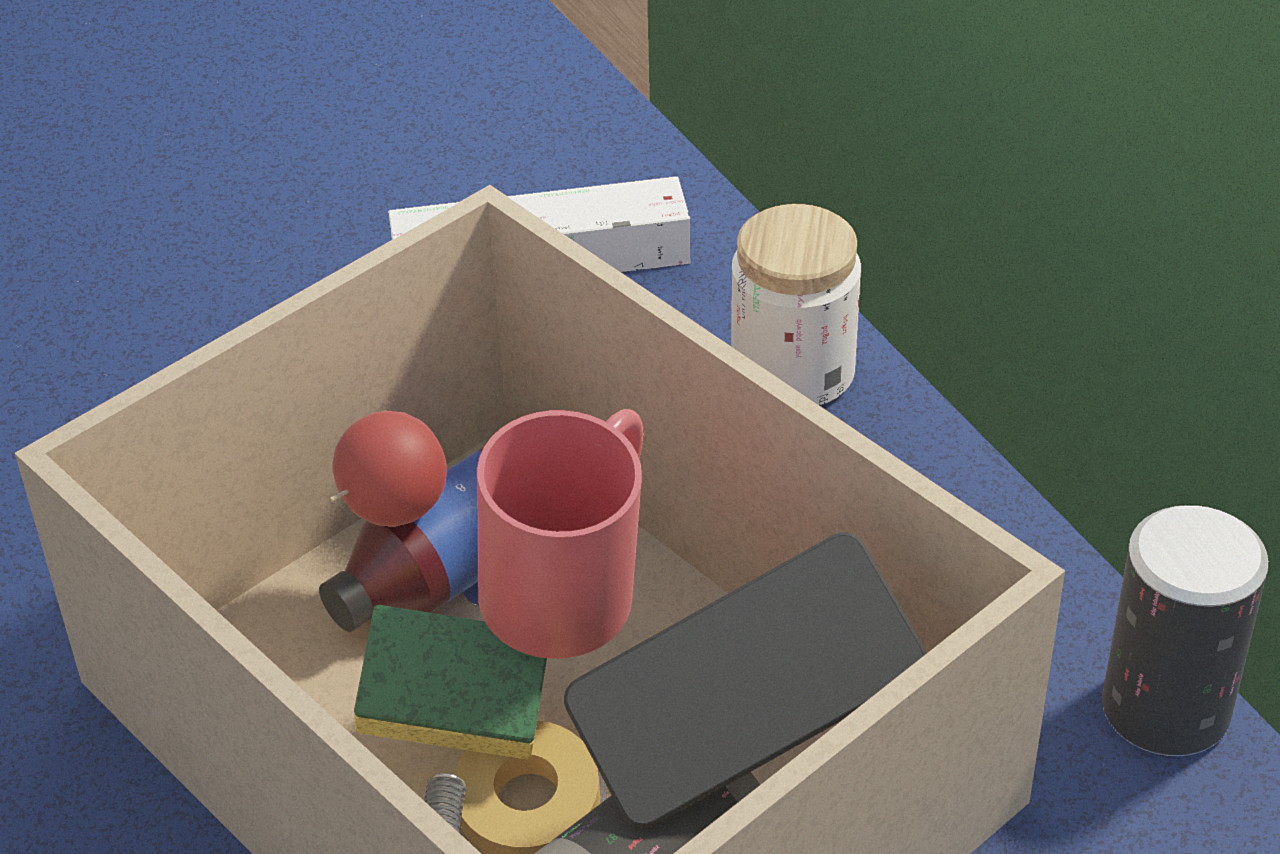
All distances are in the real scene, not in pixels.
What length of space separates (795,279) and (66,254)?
499 mm

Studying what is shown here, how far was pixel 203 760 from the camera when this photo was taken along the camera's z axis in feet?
3.68

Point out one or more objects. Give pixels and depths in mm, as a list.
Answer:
- sponge (447, 684): 1120 mm
- phone (742, 679): 1057 mm

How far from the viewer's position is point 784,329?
1.31m

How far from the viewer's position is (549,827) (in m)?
1.12

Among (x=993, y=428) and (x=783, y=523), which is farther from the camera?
(x=993, y=428)

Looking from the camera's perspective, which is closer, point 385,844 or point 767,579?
point 385,844

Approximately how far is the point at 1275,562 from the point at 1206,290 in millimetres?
214

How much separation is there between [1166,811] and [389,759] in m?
0.39

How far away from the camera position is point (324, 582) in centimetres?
120.9

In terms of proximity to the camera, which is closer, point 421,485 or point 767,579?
point 767,579

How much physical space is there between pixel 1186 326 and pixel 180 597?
912mm

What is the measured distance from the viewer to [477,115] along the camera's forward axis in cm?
158.6

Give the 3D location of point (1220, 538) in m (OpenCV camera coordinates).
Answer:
(0.281, 0.054, 1.112)

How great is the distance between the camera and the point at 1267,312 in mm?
1601

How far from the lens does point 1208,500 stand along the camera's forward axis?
175.1cm

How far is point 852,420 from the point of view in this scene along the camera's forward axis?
1.35m

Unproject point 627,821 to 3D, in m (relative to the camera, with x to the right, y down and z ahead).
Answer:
(-0.006, 0.181, 1.051)
